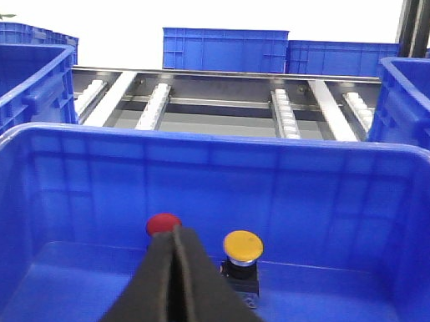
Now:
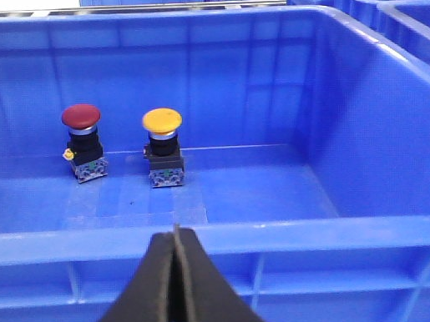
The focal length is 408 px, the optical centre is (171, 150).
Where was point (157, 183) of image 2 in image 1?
hidden
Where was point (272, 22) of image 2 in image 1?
[366, 159]
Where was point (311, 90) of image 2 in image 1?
[403, 229]
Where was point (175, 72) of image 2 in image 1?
[260, 192]
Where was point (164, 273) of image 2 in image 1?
on the gripper
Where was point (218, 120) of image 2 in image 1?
[298, 239]
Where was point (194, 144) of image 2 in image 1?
[270, 258]
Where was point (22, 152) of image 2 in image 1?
[103, 241]
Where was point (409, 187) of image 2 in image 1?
out of view
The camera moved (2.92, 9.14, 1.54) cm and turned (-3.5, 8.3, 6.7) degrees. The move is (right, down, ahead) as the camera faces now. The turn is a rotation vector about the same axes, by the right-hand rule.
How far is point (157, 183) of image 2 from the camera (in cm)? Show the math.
Same point in image 1: hidden, so can't triangulate
Depth ≈ 42.1 cm
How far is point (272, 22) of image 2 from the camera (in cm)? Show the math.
Same point in image 1: (366, 159)
Lens distortion: small
Corrected for the turn = (366, 159) rotated by (3.5, -8.3, -6.7) degrees = (296, 116)
Shift in y = 116 - 22 = 94 px
Pixels from centre = 116 - 150 = -34 px
Depth = (focal length · move down - pixels from centre · move ahead) / shift = (408 · 9.14 - (-34) · 1.54) / 94 = (3729.12 - (-52.36)) / 94 = 3781.48 / 94 = 40.2 cm
